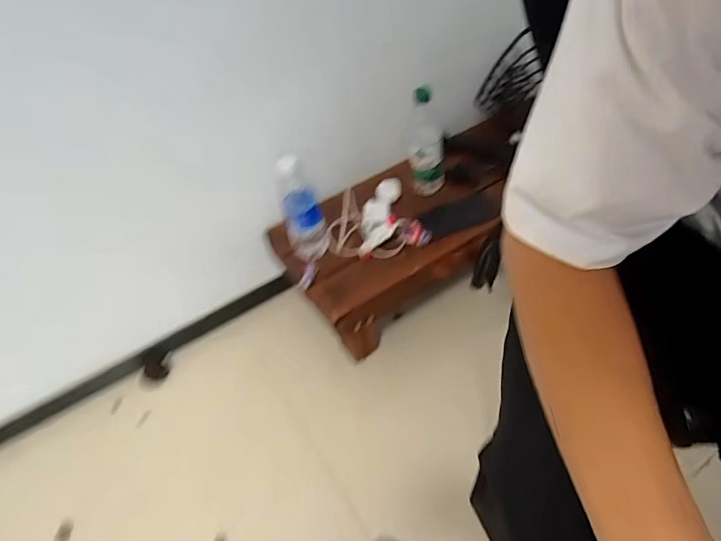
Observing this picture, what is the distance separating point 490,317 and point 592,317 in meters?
0.78

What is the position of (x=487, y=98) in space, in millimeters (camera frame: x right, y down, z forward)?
(290, -390, 1076)

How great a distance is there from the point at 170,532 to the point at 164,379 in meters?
0.30

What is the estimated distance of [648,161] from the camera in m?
0.22

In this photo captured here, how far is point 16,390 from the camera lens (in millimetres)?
935

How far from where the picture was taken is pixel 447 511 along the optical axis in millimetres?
791

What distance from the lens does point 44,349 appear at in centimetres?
92.7

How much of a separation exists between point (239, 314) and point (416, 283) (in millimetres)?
427

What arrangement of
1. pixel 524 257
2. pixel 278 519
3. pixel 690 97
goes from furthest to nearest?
pixel 278 519 > pixel 524 257 > pixel 690 97

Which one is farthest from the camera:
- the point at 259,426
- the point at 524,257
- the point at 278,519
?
the point at 259,426

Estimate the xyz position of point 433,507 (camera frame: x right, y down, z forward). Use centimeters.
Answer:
(12.4, 39.7, 80.1)

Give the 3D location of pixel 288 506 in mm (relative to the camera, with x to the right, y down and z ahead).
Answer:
(-121, 405, 842)

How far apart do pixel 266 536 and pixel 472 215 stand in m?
0.70

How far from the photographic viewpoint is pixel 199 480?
35.30 inches

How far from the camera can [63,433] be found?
3.123ft

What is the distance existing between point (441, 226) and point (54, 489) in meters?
0.85

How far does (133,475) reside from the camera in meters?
0.90

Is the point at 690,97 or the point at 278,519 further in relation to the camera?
the point at 278,519

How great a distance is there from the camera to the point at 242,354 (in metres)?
1.05

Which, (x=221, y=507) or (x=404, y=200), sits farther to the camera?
(x=404, y=200)

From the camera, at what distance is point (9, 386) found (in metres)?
0.93

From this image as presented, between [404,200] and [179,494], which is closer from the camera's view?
[179,494]

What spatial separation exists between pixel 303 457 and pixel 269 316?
32.3 centimetres
